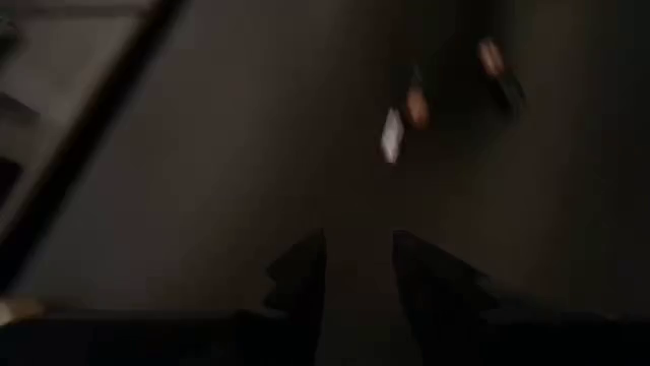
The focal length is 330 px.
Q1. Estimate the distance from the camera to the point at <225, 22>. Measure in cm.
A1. From where the picture was taken, the point at <225, 22> is about 39.3 cm away.

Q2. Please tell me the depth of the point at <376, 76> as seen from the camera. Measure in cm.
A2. Looking through the camera, the point at <376, 76> is about 29.0 cm away.

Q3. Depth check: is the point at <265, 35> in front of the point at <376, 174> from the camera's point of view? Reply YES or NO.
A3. NO

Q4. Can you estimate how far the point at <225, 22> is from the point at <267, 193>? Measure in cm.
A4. The point at <267, 193> and the point at <225, 22> sit about 24.4 cm from each other.

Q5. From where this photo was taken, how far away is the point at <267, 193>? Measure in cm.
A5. From the viewpoint of this photo, the point at <267, 193> is 27.7 cm away.

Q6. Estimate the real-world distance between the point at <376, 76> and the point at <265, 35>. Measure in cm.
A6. A string stretched from the point at <376, 76> to the point at <265, 35> would measure 14.9 cm.

